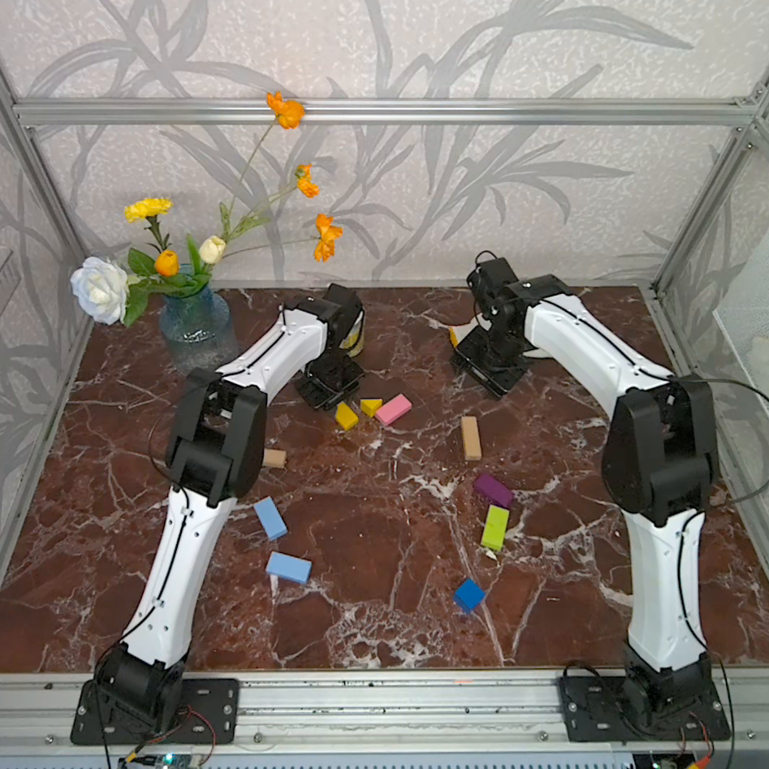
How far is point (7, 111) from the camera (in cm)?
93.6
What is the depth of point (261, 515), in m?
0.91
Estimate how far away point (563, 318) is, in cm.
68.3
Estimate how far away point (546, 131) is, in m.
1.02
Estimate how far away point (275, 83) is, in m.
0.95
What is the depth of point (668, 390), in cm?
58.8
